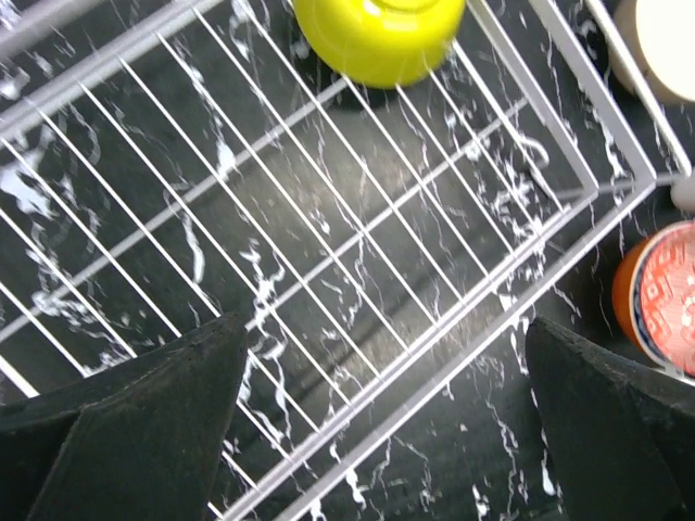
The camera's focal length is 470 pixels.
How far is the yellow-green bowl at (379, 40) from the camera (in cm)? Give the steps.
Real size ≈ 8.8 cm
Edge pixels: (310, 44), (450, 44)
Apparent size = 450 - 310 = 140 px
Distance = focal length * real size / apparent size = 470 * 8.8 / 140 = 29.5 cm
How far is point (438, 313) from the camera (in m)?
0.38
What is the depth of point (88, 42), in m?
0.31
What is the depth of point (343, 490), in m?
0.36
